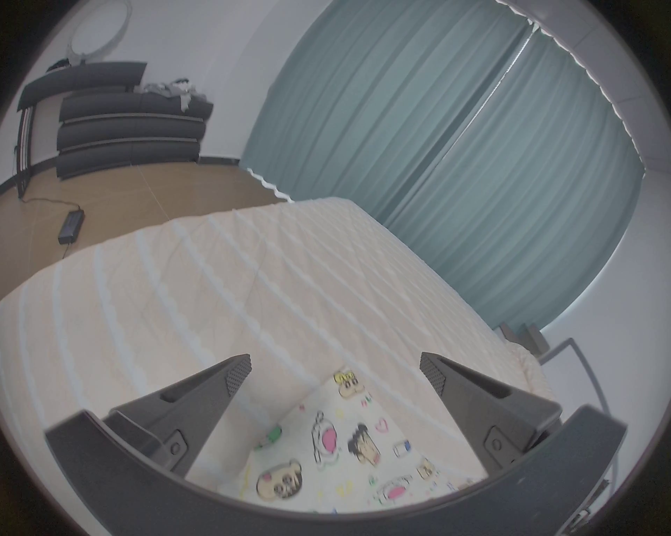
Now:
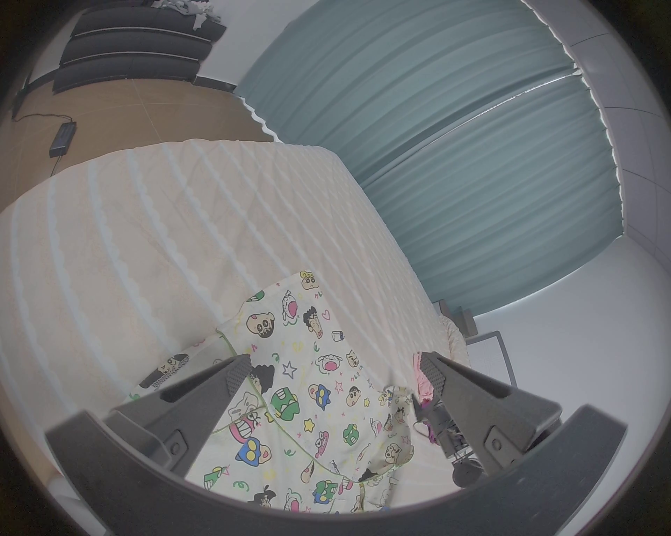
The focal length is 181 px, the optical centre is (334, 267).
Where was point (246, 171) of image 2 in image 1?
[244, 246]
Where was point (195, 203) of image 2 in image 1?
[172, 306]
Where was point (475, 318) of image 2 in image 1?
[542, 332]
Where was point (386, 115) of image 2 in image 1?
[388, 147]
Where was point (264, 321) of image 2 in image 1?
[290, 472]
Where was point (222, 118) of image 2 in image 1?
[231, 190]
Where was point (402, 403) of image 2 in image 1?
hidden
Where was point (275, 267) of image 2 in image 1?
[296, 379]
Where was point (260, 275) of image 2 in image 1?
[275, 399]
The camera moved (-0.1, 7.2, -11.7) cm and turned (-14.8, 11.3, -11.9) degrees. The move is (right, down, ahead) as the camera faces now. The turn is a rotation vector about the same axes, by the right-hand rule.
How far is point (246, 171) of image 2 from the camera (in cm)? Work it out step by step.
Match in image 1: (244, 246)
Lens distortion: too large to triangulate
Depth ≈ 38.3 cm
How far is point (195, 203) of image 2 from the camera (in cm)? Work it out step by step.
Match in image 1: (172, 306)
Lens distortion: too large to triangulate
Depth ≈ 25.6 cm
